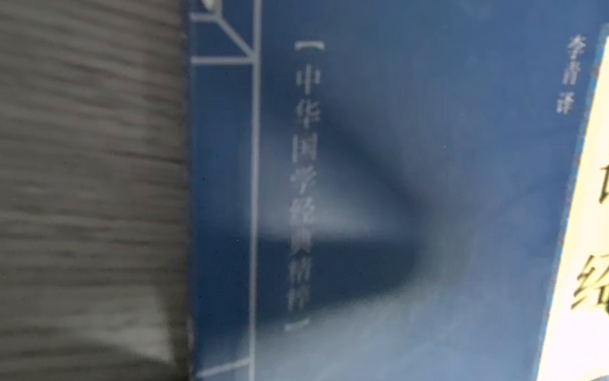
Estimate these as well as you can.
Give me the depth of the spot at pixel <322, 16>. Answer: Roughly 7.8 centimetres.
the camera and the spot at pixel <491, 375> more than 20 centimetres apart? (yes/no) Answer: no
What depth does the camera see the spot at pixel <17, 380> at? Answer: Depth: 8.8 centimetres.
